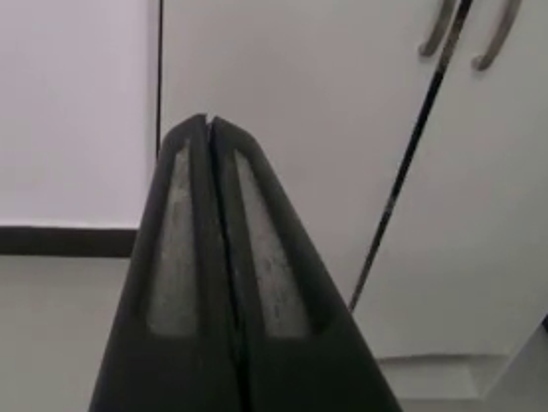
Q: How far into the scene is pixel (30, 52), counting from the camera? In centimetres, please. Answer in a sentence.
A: Relative to the camera, pixel (30, 52) sits at a depth of 77.4cm.
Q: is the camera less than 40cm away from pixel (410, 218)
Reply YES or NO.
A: NO
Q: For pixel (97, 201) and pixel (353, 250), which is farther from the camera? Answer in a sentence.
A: Out of pixel (97, 201) and pixel (353, 250), the one further from the camera is pixel (97, 201).
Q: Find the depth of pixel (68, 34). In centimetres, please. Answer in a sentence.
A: In this image, the depth of pixel (68, 34) is roughly 76.6cm.
